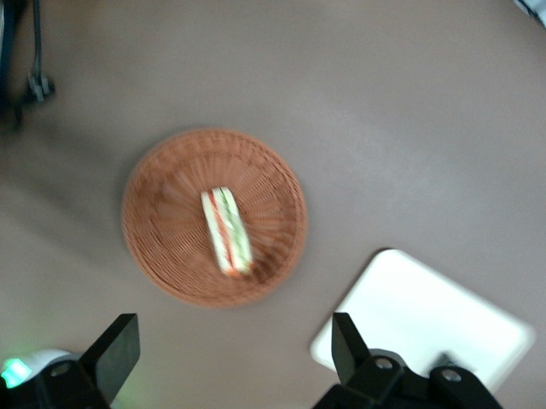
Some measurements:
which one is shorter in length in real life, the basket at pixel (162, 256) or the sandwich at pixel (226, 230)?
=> the sandwich
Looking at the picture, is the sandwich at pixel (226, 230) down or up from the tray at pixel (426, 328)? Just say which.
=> up
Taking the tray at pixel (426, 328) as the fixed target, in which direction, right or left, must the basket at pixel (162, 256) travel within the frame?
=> right
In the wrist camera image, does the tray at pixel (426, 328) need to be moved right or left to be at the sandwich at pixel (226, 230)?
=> left
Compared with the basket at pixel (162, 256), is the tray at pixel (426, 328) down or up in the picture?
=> down
